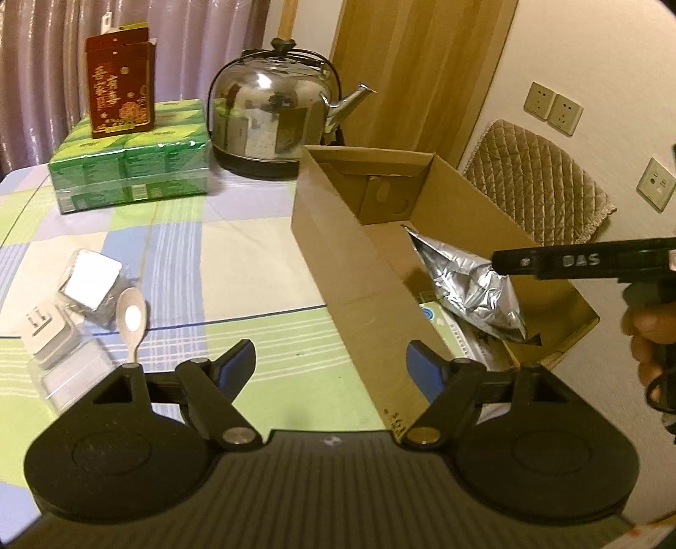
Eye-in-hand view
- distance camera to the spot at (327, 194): 30.4 centimeters.
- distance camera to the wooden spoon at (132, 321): 27.7 centimeters.
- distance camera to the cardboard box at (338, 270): 30.7 centimeters.
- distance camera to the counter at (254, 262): 38.0 centimeters.
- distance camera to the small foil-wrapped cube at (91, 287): 25.7 centimeters.
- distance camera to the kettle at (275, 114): 47.4 centimeters.
